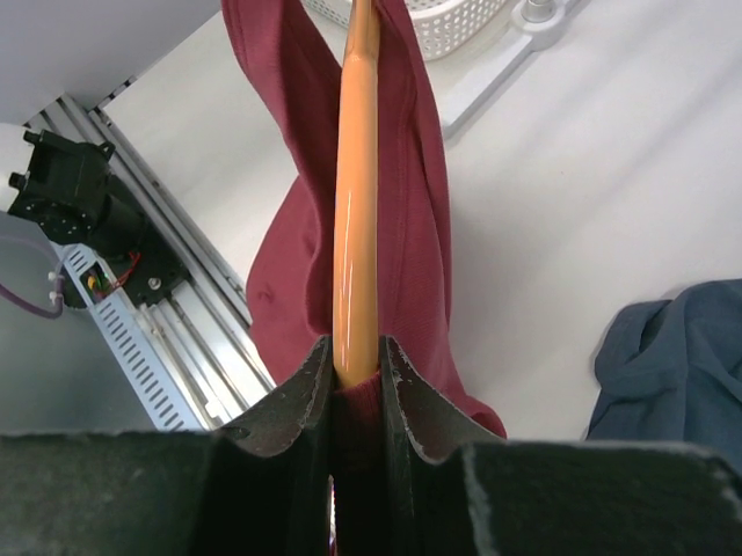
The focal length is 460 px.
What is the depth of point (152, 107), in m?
0.621
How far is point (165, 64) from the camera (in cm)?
64.8
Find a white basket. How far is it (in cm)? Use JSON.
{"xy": [446, 23], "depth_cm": 47.2}
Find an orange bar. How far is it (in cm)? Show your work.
Position in the image: (354, 272)
Edge pixels: (336, 193), (377, 193)
Size in the image = 377 - 336 = 41 px
True size ~ 1.1 cm
Depth = focal length * true size / size in the image = 460 * 1.1 / 41 = 12.3 cm
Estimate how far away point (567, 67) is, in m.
0.492
